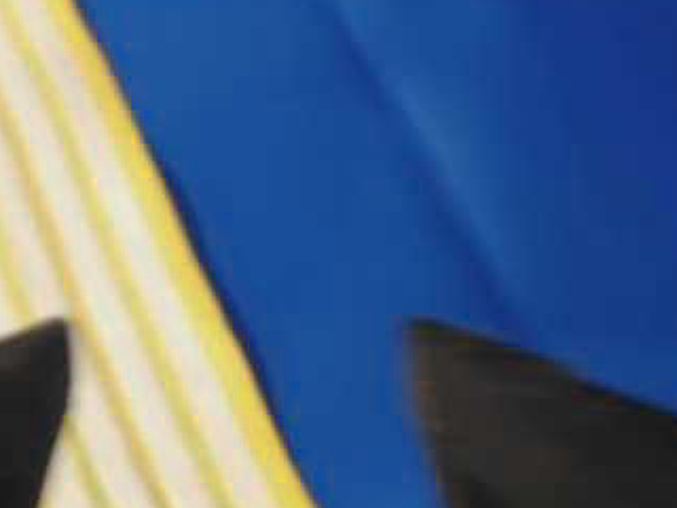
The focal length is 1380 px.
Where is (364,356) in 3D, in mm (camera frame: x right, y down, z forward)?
(6, 25, 334)

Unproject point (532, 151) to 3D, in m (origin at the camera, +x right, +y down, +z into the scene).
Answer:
(0.051, -0.027, 0.370)

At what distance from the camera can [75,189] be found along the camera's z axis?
1.167ft

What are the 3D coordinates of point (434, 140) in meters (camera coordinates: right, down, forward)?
(0.026, -0.030, 0.370)

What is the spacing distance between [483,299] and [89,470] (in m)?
0.105

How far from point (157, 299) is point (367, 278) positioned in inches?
2.07

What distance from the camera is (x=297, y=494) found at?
12.38 inches

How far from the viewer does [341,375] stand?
1.084 ft

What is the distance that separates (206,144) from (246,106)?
0.017 metres

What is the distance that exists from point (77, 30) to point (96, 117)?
1.26 inches

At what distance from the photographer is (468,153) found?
14.52 inches

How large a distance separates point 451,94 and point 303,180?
0.050 meters

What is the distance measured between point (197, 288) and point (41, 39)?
9.4 cm

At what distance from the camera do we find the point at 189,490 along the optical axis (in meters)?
0.313

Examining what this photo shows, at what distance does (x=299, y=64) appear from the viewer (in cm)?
38.2

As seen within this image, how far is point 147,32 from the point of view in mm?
386

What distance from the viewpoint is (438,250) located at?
1.153 ft

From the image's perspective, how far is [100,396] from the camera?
0.325 metres
